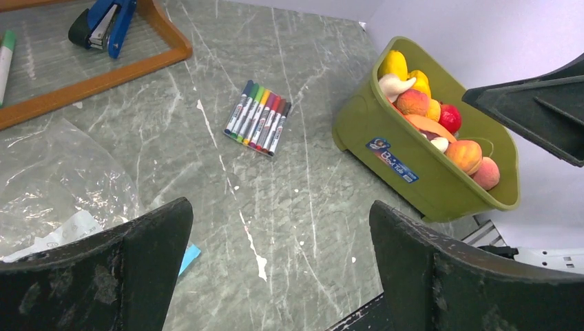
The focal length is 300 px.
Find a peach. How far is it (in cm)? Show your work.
Position in the image: (412, 103)
Edges: (396, 100), (429, 103)
Apparent span = √((429 - 396)² + (103 - 100)²) = 33 px
True span ≈ 6.6 cm
Depth = focal length · true span / apparent span = 300 · 6.6 / 33 = 60.0 cm
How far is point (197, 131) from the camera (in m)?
0.499
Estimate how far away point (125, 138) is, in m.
0.437
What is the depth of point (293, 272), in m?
0.468
